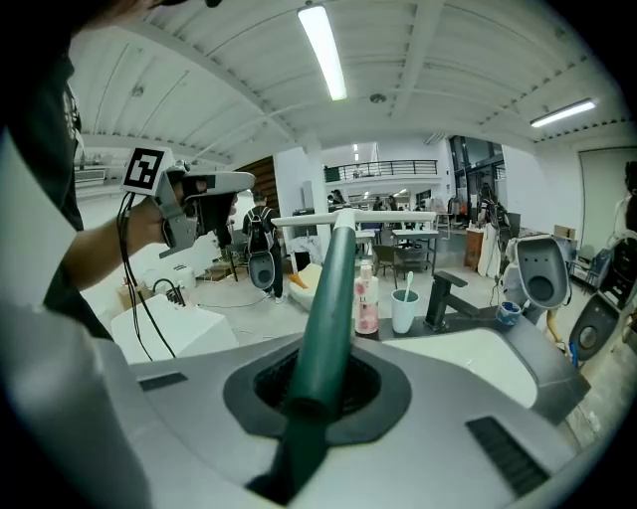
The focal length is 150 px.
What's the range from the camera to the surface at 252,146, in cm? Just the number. 262.7
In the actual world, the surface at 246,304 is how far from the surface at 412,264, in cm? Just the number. 307.8
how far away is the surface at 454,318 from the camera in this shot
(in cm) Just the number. 40.3
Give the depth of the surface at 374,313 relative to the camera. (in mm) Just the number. 421
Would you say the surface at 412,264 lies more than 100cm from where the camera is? Yep.
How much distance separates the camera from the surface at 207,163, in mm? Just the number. 2443
